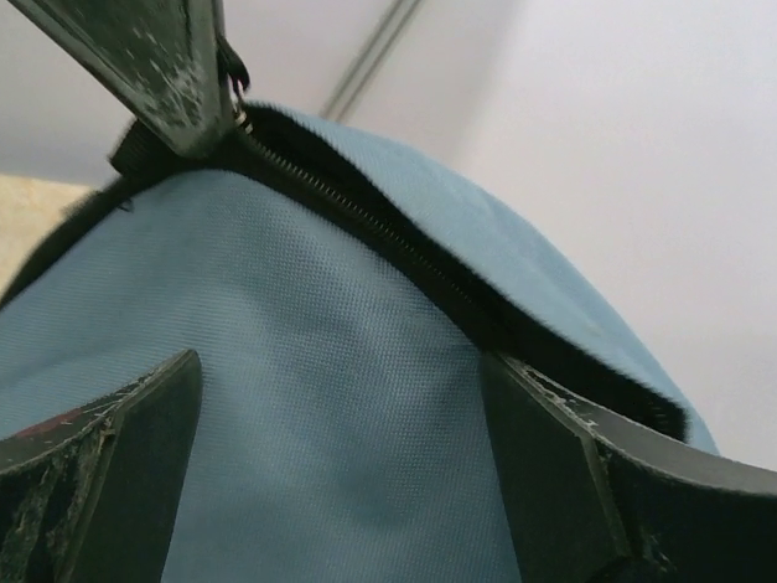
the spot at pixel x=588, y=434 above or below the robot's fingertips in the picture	below
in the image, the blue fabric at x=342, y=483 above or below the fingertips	below
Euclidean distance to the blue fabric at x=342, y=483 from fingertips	3.4 cm
